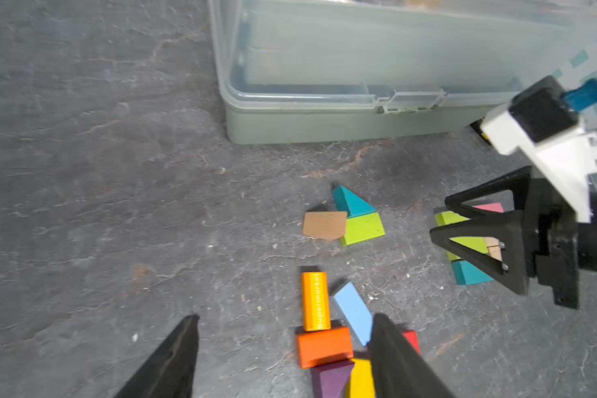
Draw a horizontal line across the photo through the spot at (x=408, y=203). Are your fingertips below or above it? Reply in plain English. The fingertips appear below the spot at (x=408, y=203) in the photo.
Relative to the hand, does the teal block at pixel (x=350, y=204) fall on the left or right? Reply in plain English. Going by the photo, right.
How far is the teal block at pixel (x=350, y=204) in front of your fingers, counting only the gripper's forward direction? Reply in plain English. Close to 0.236 m.
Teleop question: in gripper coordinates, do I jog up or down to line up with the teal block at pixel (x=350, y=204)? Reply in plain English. Go down.
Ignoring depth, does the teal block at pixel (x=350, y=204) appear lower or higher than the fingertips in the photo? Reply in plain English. The teal block at pixel (x=350, y=204) is higher in the photo.
